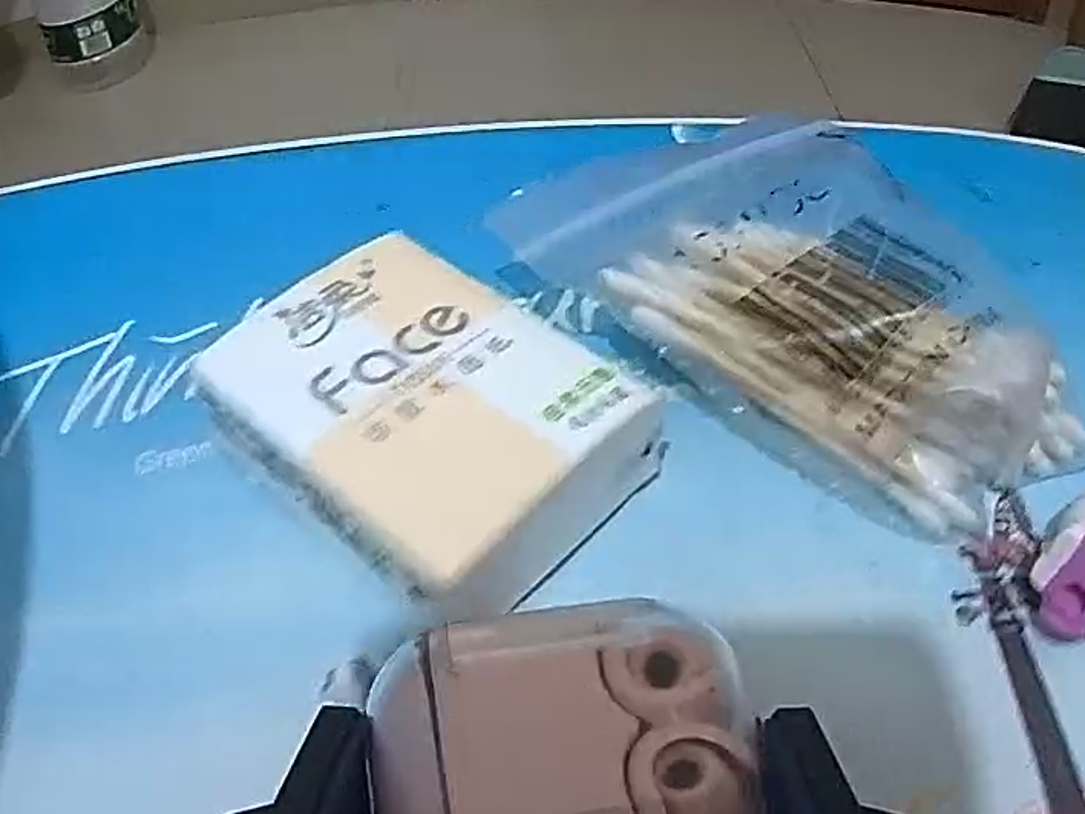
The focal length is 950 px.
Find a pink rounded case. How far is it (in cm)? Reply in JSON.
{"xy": [563, 793], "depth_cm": 9.9}
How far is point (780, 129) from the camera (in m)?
0.186
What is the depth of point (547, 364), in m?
0.144
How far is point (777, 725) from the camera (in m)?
0.106
